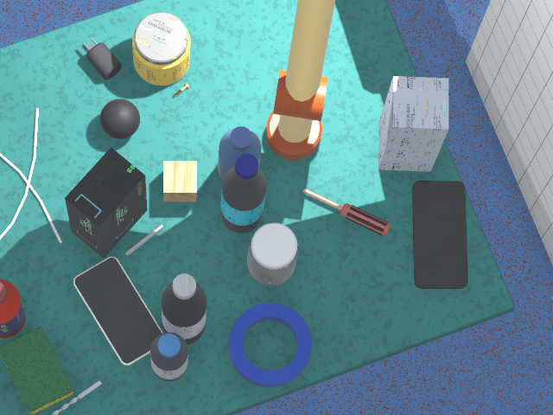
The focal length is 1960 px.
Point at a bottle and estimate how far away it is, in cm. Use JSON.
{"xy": [168, 356], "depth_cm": 258.6}
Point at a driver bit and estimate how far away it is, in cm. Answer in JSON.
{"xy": [143, 239], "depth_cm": 274.8}
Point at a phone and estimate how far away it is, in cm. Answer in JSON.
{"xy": [117, 309], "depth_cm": 271.6}
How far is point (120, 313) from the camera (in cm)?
271.5
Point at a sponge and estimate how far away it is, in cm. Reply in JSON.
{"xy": [35, 370], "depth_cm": 266.9}
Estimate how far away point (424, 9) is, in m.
3.831
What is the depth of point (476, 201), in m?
3.729
